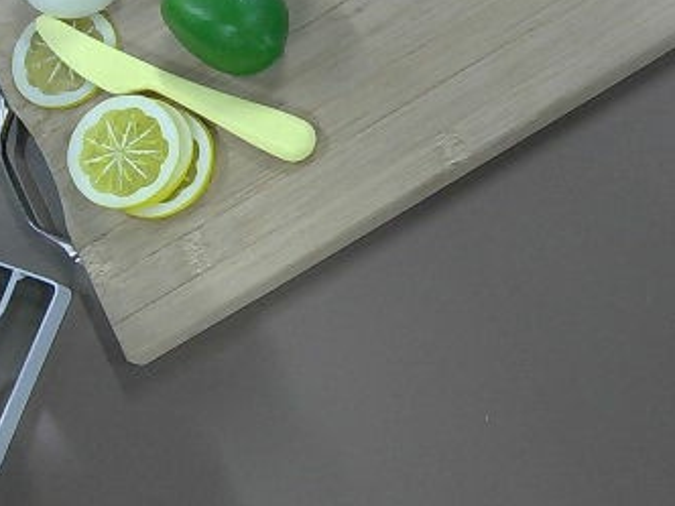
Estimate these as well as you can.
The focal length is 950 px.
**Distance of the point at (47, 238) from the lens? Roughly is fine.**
around 49cm

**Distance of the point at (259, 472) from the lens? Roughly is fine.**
around 45cm

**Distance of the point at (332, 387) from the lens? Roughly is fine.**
around 45cm

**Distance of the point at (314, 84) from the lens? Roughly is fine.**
around 47cm

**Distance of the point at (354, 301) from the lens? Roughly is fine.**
around 46cm

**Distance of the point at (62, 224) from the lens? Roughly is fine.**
around 50cm

